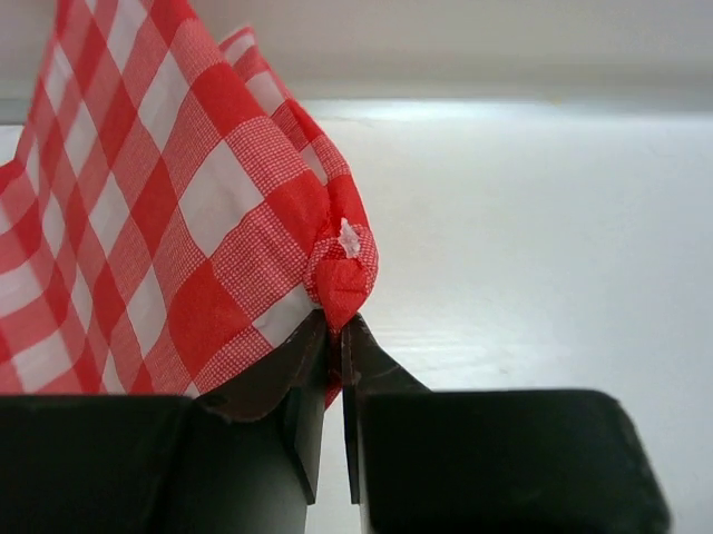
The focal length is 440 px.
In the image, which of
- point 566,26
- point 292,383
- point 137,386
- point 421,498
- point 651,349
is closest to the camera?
point 421,498

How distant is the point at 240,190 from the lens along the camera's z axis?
5.70 inches

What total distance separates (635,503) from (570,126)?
39.3 cm

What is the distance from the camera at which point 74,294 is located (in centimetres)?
23.6

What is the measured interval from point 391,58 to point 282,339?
0.293 meters

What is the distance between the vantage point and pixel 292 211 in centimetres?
13.9

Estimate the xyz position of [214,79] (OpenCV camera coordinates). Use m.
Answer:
(-0.052, -0.070, 0.157)

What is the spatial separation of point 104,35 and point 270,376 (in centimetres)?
19.6

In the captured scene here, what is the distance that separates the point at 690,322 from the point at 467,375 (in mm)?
173

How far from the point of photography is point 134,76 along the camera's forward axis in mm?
184

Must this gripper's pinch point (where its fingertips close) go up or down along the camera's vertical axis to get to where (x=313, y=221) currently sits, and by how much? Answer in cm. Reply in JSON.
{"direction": "up", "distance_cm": 3.3}

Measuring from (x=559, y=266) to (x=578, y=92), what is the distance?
0.167 meters

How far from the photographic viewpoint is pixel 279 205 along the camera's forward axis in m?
0.140

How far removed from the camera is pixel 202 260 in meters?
0.153

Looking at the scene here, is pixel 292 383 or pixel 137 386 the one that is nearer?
pixel 292 383

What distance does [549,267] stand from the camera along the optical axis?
31.7cm

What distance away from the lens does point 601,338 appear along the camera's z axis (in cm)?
30.5

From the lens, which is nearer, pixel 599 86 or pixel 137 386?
pixel 137 386

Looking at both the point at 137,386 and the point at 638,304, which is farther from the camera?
the point at 638,304

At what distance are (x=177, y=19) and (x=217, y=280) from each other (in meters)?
0.105

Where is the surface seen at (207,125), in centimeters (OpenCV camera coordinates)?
(-5.4, -5.3, 15.4)

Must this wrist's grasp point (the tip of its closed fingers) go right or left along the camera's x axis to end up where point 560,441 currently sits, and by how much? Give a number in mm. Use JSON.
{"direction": "right", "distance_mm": 21}

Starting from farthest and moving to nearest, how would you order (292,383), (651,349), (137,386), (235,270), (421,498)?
(651,349) > (137,386) > (235,270) > (292,383) > (421,498)

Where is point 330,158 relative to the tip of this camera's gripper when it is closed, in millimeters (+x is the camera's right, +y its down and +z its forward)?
(-5, -57, 6)

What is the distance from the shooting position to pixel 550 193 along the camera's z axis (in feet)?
1.104

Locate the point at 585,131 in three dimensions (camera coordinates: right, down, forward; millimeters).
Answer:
(189, -118, 361)

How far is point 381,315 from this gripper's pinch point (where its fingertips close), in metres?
0.149
